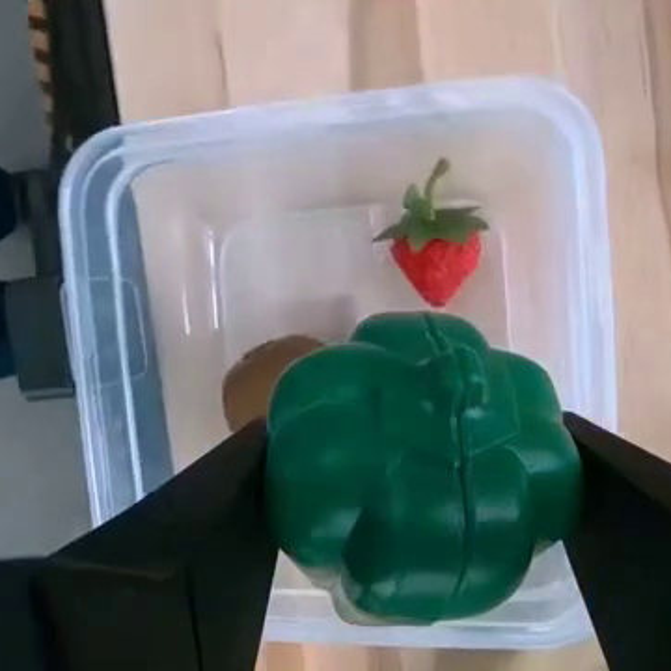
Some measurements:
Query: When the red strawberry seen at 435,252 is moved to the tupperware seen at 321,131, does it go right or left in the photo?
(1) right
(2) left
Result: (2)
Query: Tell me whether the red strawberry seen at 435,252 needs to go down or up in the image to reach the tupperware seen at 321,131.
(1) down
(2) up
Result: (2)
